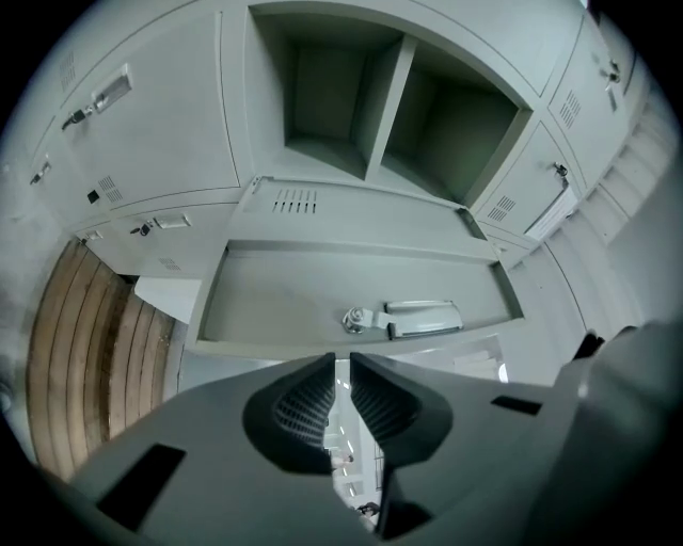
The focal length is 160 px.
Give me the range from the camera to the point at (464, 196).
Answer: 29.5 centimetres.
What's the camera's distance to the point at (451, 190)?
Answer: 33.5 centimetres.
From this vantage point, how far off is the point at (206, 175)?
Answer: 20.9 centimetres.
